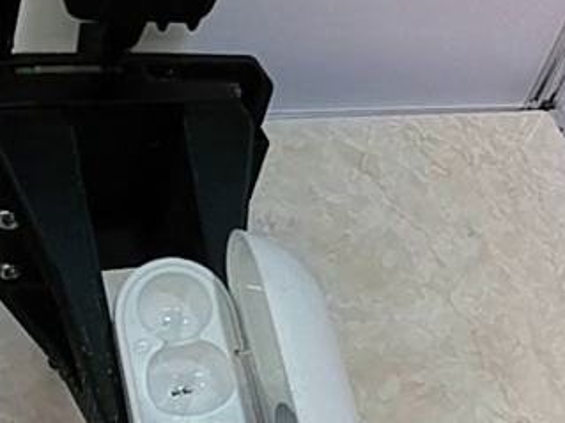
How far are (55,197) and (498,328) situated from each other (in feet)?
1.593

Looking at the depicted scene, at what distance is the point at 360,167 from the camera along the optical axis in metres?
0.625

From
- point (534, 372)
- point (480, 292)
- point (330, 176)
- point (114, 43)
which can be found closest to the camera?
point (114, 43)

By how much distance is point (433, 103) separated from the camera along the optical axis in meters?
0.762

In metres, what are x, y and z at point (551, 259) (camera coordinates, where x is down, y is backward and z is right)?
(0.054, -0.588, 0.280)

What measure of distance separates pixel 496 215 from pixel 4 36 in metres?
0.528

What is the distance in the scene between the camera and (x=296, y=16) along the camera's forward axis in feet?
2.009

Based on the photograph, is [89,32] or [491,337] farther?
[491,337]

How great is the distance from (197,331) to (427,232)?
1.632ft

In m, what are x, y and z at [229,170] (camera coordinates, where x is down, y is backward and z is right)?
(-0.010, -0.149, -0.013)

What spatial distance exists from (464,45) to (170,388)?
672 millimetres

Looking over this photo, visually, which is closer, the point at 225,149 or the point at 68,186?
the point at 68,186

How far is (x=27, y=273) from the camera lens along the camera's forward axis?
152 mm

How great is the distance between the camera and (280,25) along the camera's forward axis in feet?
2.027

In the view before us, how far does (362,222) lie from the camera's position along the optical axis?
22.94 inches

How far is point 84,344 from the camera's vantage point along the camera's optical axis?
0.118 metres

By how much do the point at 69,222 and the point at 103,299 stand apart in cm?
1.9

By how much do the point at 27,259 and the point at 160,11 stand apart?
0.244 ft

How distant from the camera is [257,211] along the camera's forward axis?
57.0 centimetres

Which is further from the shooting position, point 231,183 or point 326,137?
point 326,137

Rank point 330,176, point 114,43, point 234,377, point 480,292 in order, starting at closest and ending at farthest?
point 234,377 < point 114,43 < point 480,292 < point 330,176

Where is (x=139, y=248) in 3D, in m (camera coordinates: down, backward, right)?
(0.012, -0.181, -0.043)

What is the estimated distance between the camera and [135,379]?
0.106 m
